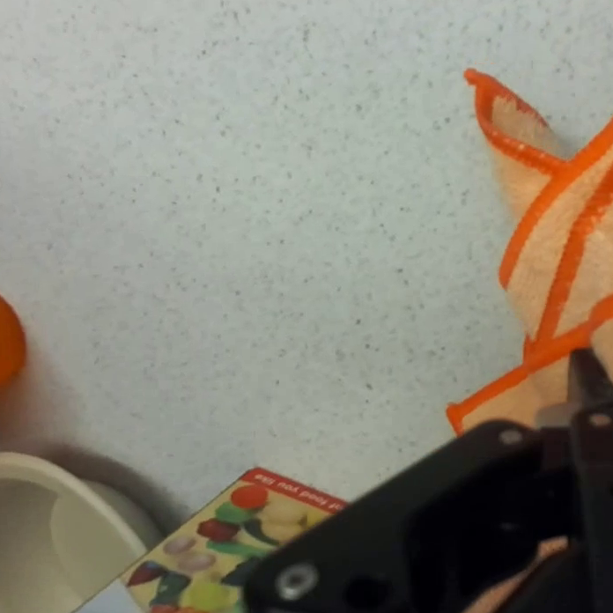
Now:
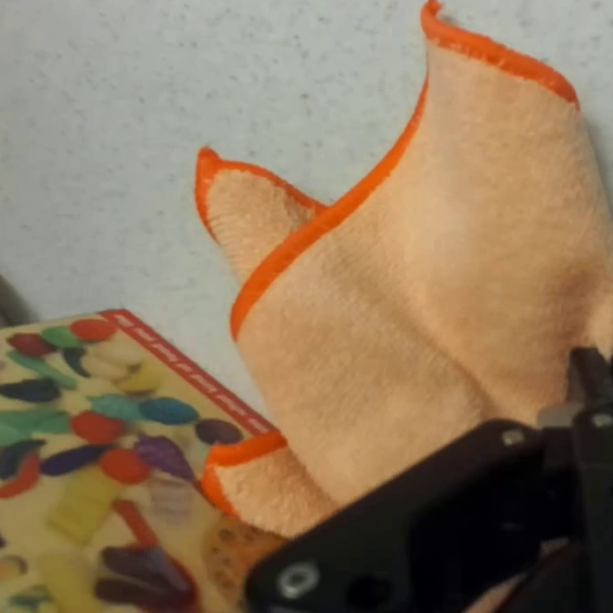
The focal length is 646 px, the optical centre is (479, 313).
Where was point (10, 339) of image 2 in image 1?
[199, 531]
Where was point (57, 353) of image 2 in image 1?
[242, 530]
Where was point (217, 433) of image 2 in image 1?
hidden
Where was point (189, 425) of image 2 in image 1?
hidden
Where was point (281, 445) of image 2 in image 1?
hidden
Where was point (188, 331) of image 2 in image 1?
[326, 473]
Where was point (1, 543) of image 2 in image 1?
out of view
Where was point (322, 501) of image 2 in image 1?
hidden
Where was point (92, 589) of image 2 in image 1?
out of view
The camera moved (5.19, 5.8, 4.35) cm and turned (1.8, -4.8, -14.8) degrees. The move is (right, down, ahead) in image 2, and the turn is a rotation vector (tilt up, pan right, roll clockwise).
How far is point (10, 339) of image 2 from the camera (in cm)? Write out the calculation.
In image 1: (199, 531)
Lens distortion: small
Without the rotation = (199, 531) rotated by (-1.8, 4.8, 14.8) degrees = (211, 475)
Parallax in x = 211 − 10 = 201 px
Pixels from centre = 211 − 479 = -268 px
Depth = (focal length × move right − pixels from centre × move ahead) / parallax = (646 × 5.19 − (-268) × 4.35) / 201 = (3352.74 − (-1165.8)) / 201 = 4518.54 / 201 = 22.5 cm
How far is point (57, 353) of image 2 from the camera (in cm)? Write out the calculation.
In image 1: (242, 530)
Lens distortion: small
Without the rotation = (242, 530) rotated by (-1.8, 4.8, 14.8) degrees = (251, 486)
Parallax in x = 251 − 57 = 194 px
Pixels from centre = 251 − 479 = -228 px
Depth = (focal length × move right − pixels from centre × move ahead) / parallax = (646 × 5.19 − (-228) × 4.35) / 194 = (3352.74 − (-991.8)) / 194 = 4344.54 / 194 = 22.4 cm
